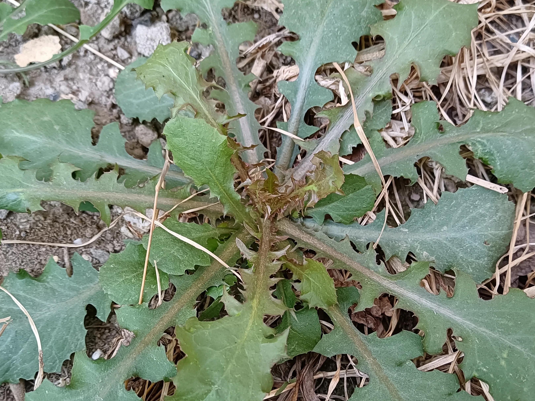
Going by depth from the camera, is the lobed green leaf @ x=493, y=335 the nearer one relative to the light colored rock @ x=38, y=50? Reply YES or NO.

YES

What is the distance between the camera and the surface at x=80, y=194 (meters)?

0.239

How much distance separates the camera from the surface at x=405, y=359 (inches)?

9.1

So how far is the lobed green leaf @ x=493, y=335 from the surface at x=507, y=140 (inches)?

3.3

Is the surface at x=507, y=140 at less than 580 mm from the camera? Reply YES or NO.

YES

